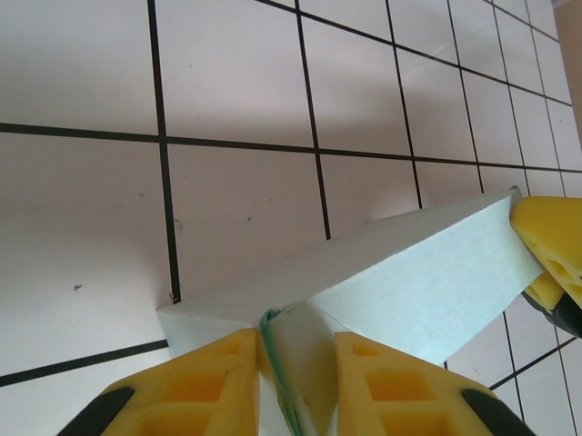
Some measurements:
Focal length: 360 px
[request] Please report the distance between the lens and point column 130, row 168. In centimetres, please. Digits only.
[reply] 17.2
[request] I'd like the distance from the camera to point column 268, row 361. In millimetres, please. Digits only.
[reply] 85
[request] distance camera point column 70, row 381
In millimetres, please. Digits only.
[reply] 146
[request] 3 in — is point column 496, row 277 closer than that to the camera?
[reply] no
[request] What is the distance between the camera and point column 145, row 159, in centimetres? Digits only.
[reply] 17.6
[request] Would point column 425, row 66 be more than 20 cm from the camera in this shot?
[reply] yes
